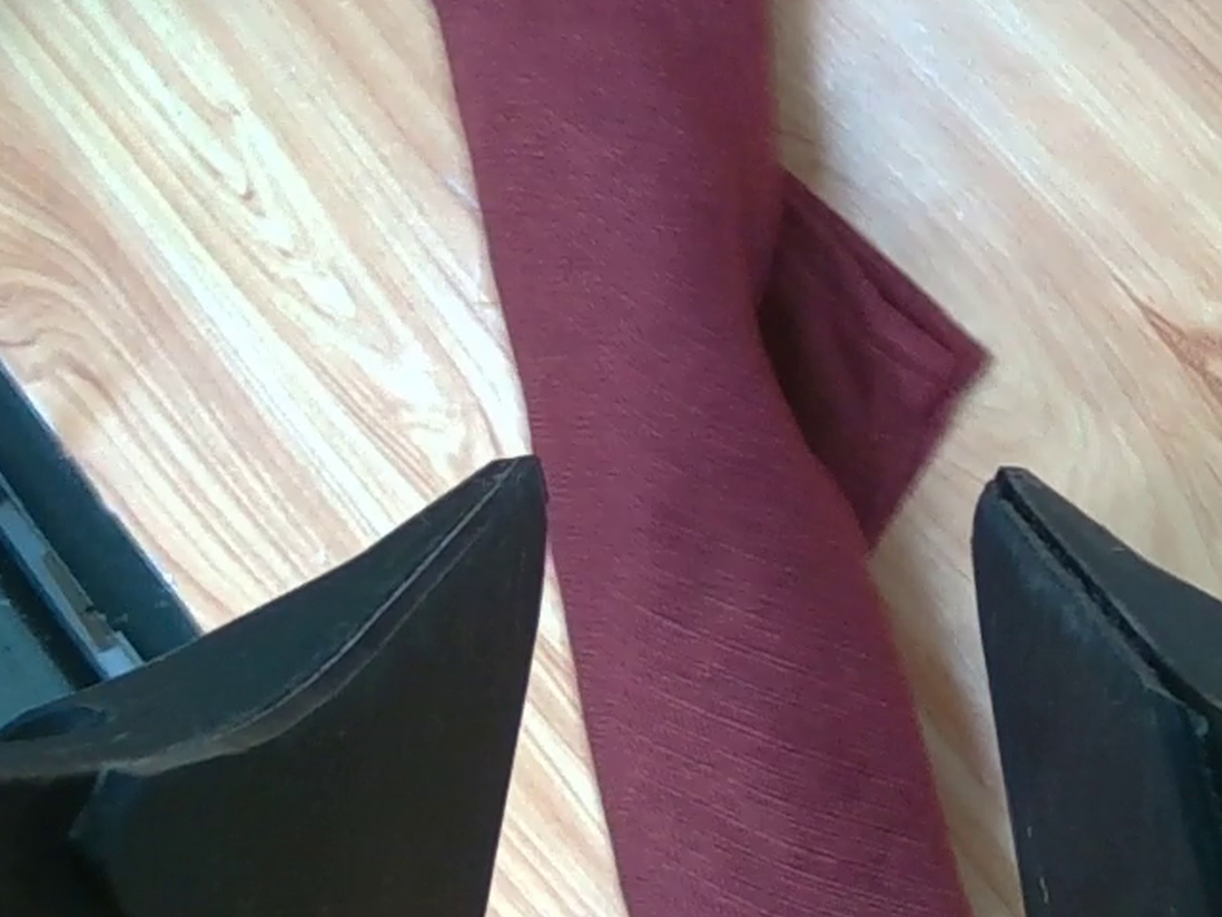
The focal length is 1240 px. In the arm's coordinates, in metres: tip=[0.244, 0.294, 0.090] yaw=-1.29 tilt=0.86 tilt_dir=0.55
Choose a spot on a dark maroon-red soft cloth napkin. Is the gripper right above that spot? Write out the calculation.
Dark maroon-red soft cloth napkin: at (743, 367)
Where the gripper would land: (883, 418)
Offset right in the image ≈ -0.020 m
Offset up in the image ≈ 0.010 m
Image right, in the arm's axes = (cos(yaw), sin(yaw)) = (cos(-1.29), sin(-1.29)) = (0.277, -0.961)
Image up, in the arm's axes = (-sin(yaw), cos(yaw)) = (0.961, 0.277)
Move = offset right × image right + offset up × image up = -0.020 × (0.277, -0.961) + 0.010 × (0.961, 0.277) = (0.004, 0.022) m
New position = tip + move = (0.244, 0.294) + (0.004, 0.022) = (0.248, 0.316) m
Length of the move = √(0.004² + 0.022²) = 0.022 m
Lined up (within 0.02 m)? 0.022 ≥ 0.02, so no
